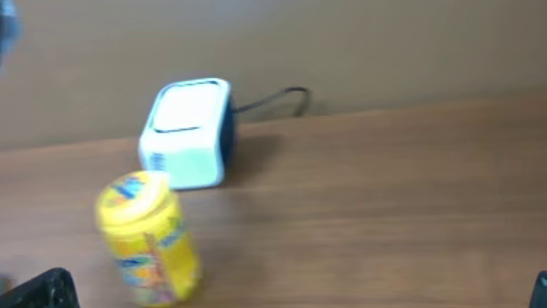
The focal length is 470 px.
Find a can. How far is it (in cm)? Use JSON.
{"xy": [139, 216], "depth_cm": 32.8}
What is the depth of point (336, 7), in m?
0.591
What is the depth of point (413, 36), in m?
0.593
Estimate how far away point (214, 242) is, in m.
0.429
